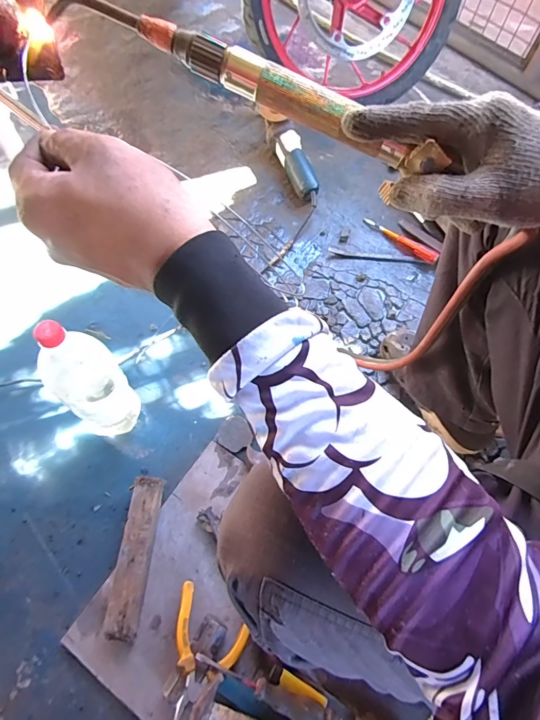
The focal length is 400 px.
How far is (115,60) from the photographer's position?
1286 millimetres

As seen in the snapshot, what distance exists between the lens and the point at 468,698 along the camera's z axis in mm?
160

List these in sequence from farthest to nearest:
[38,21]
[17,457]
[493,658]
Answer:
1. [17,457]
2. [38,21]
3. [493,658]

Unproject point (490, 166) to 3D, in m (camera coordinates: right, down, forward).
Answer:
(0.147, -0.129, 0.267)

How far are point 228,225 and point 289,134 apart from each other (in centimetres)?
31.8

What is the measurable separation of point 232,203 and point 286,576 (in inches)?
36.31

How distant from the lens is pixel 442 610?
0.165 metres

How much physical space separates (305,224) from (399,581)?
2.964 ft

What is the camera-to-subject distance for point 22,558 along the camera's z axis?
647mm

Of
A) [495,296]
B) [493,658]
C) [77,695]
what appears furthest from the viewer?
[77,695]

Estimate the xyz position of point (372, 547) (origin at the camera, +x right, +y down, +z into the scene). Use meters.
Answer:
(0.045, 0.081, 0.174)

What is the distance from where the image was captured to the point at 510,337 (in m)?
0.462

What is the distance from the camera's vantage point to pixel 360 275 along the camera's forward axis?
90.8cm

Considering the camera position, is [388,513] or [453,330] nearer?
[388,513]

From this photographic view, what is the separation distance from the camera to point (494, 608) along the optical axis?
16.6 cm

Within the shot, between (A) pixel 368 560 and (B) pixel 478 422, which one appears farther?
(B) pixel 478 422

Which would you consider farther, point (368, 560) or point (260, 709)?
point (260, 709)

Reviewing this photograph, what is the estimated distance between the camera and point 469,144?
10.76 inches

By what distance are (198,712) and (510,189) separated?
24.49 inches

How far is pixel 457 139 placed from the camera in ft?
0.900

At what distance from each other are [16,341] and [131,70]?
983 mm

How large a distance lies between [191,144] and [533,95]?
1075 mm

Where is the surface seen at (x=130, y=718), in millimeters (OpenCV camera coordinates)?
(-194, 500, 558)
